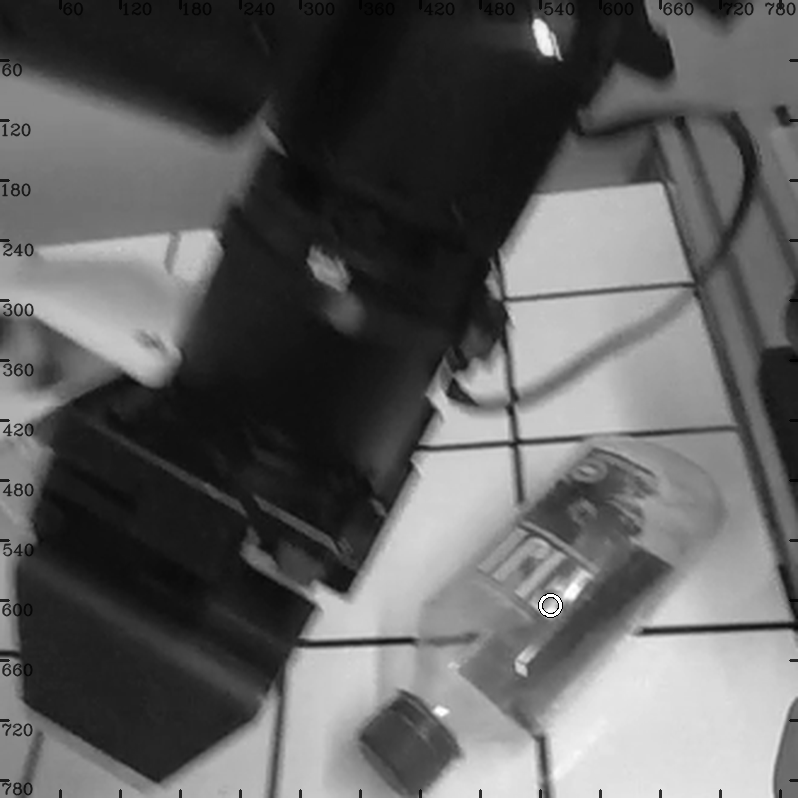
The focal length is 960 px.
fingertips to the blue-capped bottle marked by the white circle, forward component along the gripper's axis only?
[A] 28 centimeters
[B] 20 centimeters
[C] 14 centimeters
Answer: B
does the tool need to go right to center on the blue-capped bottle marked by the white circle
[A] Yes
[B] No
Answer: A
